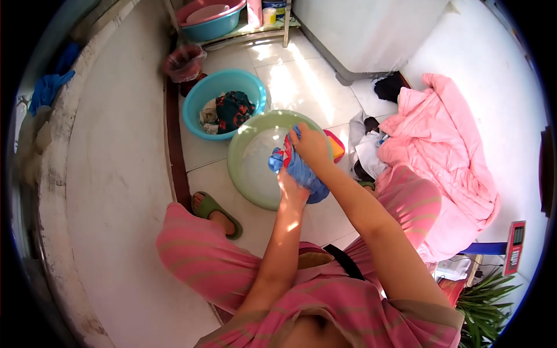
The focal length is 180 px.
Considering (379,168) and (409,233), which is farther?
(379,168)

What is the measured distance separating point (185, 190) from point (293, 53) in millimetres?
987

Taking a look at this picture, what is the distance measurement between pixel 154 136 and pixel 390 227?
824 millimetres

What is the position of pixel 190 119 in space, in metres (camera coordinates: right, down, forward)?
(-0.395, -0.235, 0.705)

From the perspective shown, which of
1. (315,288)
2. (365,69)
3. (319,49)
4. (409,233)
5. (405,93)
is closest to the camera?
(315,288)

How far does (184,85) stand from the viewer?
83.7 cm

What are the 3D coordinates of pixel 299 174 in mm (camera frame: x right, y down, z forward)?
(45, 7, 411)

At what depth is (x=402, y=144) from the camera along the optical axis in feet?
2.063

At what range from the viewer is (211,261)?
293mm

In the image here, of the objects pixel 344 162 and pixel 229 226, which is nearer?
pixel 229 226

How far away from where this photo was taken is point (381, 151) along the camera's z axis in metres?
0.673

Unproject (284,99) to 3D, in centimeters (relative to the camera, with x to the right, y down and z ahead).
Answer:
(2.8, -37.3, 86.8)

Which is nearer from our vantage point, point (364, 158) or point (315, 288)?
point (315, 288)

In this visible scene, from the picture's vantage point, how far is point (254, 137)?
2.451ft

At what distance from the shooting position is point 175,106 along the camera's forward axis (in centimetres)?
80.1

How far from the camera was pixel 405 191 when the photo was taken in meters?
0.372

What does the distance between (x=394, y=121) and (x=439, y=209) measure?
0.509 m

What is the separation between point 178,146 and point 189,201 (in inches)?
10.77

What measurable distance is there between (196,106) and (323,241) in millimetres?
849

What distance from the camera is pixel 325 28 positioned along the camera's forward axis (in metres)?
0.712

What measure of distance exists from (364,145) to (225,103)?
647 mm

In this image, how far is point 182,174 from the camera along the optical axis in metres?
0.717

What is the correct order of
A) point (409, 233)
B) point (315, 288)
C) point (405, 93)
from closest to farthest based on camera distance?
point (315, 288), point (409, 233), point (405, 93)
